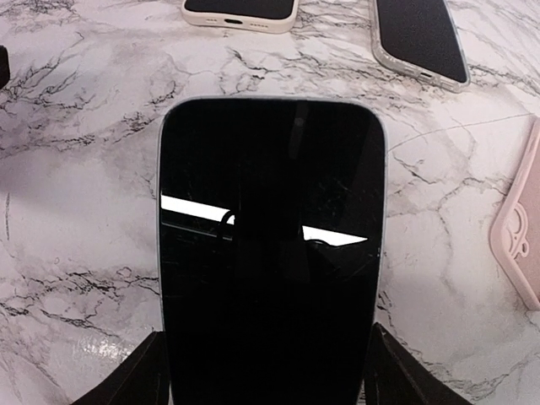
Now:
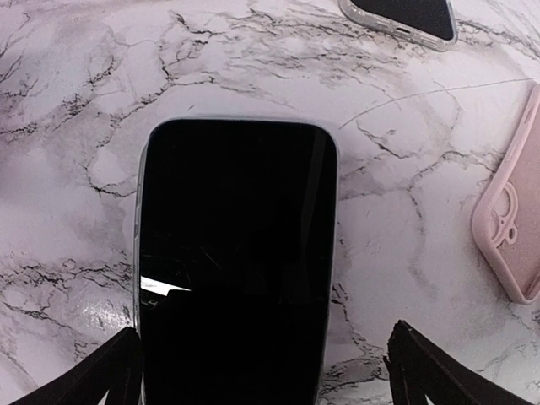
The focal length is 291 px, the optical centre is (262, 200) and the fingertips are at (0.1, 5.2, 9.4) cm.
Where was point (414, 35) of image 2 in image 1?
[435, 78]
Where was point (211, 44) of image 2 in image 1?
[267, 80]
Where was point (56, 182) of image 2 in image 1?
[114, 192]
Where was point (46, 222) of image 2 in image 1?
[101, 230]
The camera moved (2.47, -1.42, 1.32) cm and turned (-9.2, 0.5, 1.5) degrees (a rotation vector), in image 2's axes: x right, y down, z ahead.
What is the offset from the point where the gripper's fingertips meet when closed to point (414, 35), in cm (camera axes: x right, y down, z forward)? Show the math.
In image 1: (435, 78)
Lens distortion: too large to triangulate
Depth ≈ 12.8 cm
Right of the camera ≈ 8.4 cm
Down from the camera ≈ -9.2 cm
Offset = (right, down, depth) - fingertips = (8.4, -9.2, 12.8) - (0.1, 5.2, 9.4) = (8.3, -14.4, 3.4) cm
If I closed now, would that point be between the fingertips? no
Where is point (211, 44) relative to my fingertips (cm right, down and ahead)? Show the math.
In image 1: (267, 80)
Lens distortion: too large to triangulate
Depth ≈ 12.8 cm
Right of the camera ≈ -2.5 cm
Down from the camera ≈ -7.7 cm
Offset = (right, down, depth) - fingertips = (-2.5, -7.7, 12.8) - (0.1, 5.2, 9.4) = (-2.6, -12.9, 3.4) cm
If I closed now, would that point be between the fingertips? no
